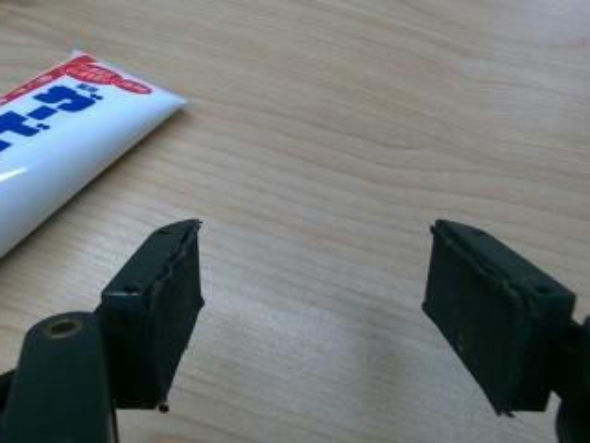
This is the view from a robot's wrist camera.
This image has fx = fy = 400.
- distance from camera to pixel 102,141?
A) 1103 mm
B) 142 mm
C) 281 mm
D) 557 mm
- B
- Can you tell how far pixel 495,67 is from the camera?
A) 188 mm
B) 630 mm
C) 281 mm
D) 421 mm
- A
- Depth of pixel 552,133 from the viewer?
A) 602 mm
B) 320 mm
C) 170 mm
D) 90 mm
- C
